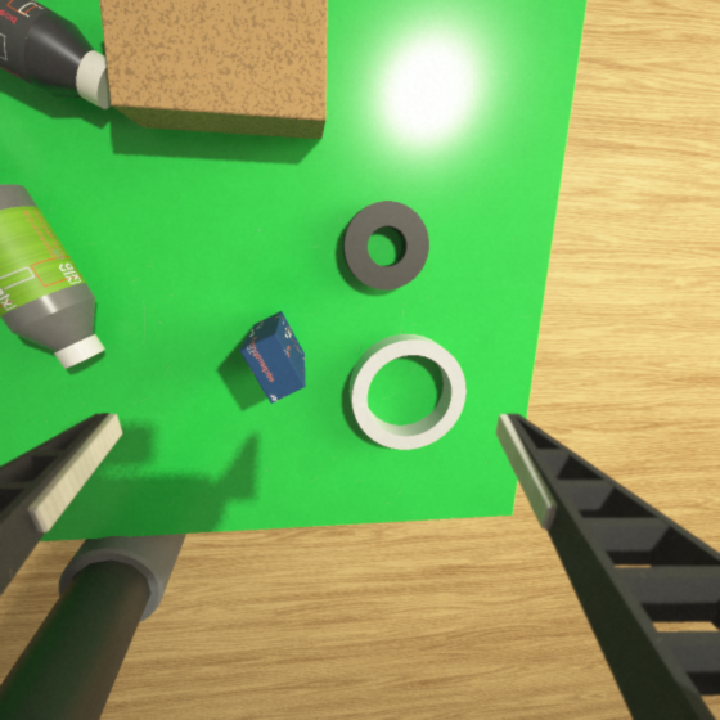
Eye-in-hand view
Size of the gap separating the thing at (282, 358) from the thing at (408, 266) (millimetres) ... 67
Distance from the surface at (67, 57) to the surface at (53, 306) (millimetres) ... 156
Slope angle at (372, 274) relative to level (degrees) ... 0
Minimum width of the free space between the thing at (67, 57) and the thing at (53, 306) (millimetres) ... 63
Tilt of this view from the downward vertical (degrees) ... 17
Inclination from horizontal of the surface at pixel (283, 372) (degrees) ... 0
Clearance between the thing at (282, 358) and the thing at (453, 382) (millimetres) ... 47
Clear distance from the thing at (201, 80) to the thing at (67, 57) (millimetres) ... 5
